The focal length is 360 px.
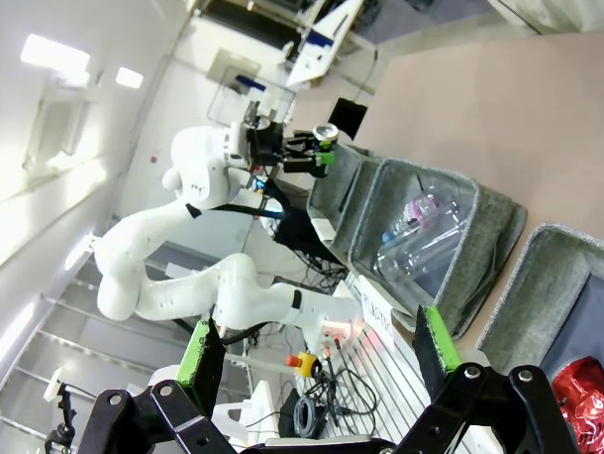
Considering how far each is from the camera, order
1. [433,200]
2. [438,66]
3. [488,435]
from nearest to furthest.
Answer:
[488,435] < [433,200] < [438,66]

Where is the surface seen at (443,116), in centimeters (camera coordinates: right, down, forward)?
(29.8, -23.5, 70.2)

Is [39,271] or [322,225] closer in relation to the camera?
[322,225]

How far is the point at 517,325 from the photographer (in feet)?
1.163

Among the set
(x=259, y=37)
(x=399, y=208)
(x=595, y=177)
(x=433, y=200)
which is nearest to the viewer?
(x=595, y=177)

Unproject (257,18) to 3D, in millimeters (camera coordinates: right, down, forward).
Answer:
(-648, -3041, 4644)

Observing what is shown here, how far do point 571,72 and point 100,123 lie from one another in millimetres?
4406

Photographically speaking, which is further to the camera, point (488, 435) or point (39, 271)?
point (39, 271)

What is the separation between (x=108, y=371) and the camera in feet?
10.965

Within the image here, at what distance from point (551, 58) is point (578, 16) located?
0.105m

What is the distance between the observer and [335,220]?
3.162 feet

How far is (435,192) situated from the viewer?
61.8cm

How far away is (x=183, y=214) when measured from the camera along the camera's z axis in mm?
815

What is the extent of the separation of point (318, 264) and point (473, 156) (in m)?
1.568

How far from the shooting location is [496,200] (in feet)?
1.385

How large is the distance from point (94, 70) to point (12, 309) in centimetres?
256.1

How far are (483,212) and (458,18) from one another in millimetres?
2268

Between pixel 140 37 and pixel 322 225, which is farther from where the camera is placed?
pixel 140 37

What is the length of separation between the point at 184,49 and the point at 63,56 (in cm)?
249.4

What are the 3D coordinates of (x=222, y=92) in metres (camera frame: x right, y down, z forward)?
(-1.160, -1.953, 4.929)

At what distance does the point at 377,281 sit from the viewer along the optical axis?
654mm

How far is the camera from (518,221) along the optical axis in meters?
0.440

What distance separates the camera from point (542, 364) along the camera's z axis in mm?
333
